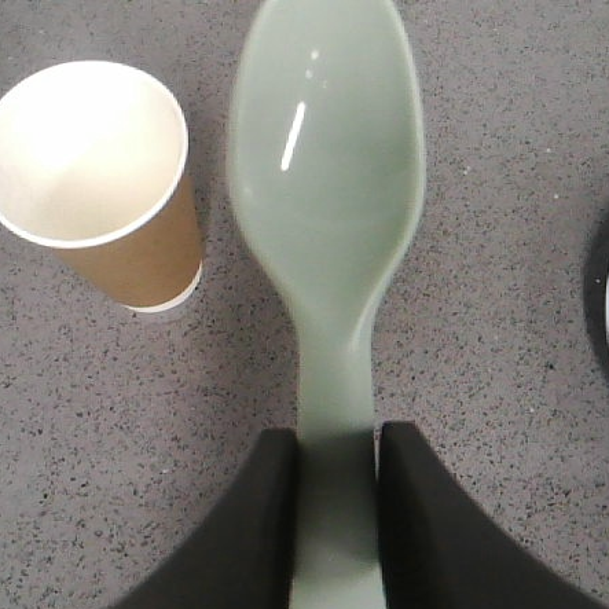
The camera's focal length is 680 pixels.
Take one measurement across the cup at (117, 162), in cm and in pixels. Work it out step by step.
Physical span ≈ 8.6 cm
Edge pixels: (55, 255), (167, 89)
Span in the image = sqrt((167 - 55)^2 + (255 - 89)^2) = 200 px
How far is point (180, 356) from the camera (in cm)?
38.4
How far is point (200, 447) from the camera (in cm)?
36.5
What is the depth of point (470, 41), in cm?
46.6
